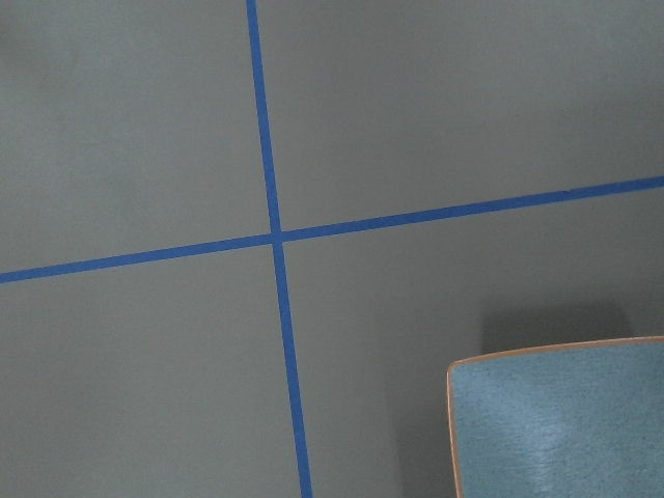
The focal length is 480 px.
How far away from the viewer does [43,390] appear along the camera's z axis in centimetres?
47.4

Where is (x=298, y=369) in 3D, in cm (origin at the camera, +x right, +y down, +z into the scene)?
(-3.1, 10.9, 43.9)

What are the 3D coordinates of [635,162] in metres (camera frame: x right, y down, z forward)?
(0.261, -0.076, 0.413)

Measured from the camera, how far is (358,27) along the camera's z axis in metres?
0.46

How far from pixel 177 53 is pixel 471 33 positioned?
0.29 m

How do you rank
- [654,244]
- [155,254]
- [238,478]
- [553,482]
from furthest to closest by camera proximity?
[155,254] > [238,478] > [654,244] > [553,482]

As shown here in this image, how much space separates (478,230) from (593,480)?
209 millimetres

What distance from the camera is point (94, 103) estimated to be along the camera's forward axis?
19.45 inches

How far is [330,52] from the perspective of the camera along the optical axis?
46.2 cm

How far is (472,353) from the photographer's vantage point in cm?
41.8

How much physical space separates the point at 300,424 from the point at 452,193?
25.0 centimetres

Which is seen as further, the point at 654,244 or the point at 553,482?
the point at 654,244

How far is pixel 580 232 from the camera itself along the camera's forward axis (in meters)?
0.41

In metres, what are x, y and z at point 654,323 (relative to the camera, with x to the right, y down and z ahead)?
(0.268, 0.060, 0.399)

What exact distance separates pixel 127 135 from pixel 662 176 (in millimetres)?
497

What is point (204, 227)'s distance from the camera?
1.524 feet

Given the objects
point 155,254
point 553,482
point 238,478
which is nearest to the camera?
point 553,482

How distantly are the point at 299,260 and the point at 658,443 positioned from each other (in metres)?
0.31

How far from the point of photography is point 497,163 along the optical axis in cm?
43.0

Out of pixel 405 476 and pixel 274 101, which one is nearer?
pixel 405 476

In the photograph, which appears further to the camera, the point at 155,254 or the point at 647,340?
the point at 155,254

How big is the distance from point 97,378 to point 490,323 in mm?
374

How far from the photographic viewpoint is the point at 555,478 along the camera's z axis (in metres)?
0.35
